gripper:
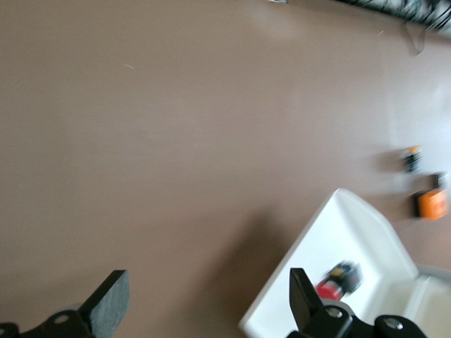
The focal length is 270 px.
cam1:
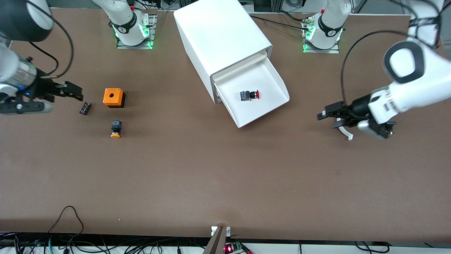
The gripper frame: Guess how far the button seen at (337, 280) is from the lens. ~412 mm
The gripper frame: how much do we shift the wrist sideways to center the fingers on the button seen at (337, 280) 176 mm to the right
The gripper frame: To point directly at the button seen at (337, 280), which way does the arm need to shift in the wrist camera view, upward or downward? down
